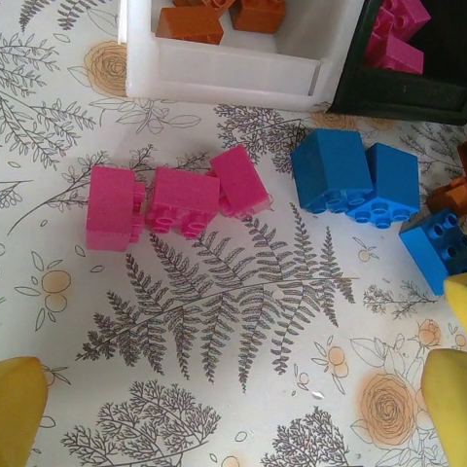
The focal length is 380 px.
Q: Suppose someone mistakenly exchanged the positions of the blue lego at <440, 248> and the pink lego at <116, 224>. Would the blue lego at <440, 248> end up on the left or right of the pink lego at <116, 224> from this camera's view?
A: left
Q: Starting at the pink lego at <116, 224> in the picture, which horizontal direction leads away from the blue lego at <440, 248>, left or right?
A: left
